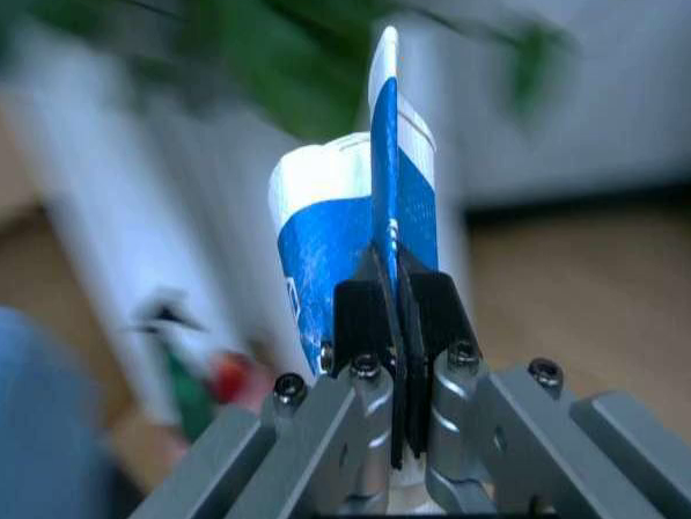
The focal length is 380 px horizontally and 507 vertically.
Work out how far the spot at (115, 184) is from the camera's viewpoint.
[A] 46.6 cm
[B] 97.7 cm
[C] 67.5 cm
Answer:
C
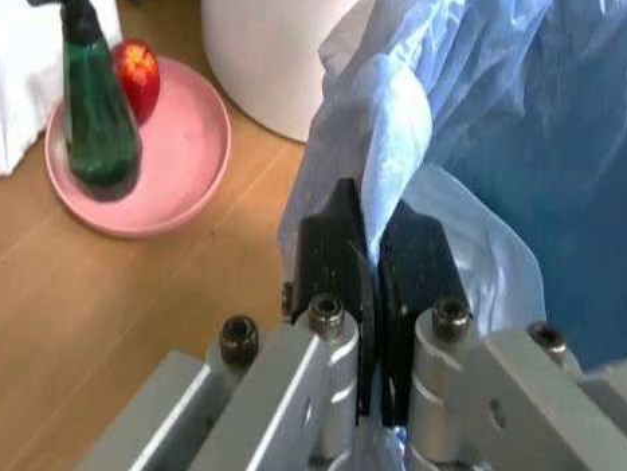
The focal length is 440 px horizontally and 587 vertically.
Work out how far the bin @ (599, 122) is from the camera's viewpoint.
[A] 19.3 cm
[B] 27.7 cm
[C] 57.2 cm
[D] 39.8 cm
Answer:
A
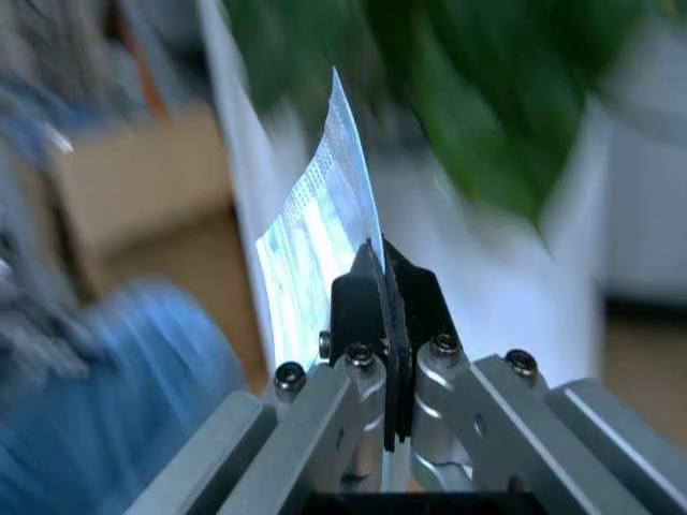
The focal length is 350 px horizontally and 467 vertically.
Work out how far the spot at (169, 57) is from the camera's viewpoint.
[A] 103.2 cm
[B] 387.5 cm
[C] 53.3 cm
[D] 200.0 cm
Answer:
A
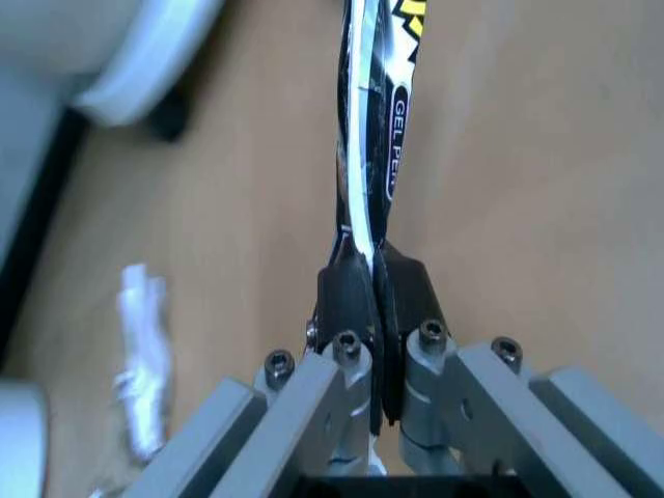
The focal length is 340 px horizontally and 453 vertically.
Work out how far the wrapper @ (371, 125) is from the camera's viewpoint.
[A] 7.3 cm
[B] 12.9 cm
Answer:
B
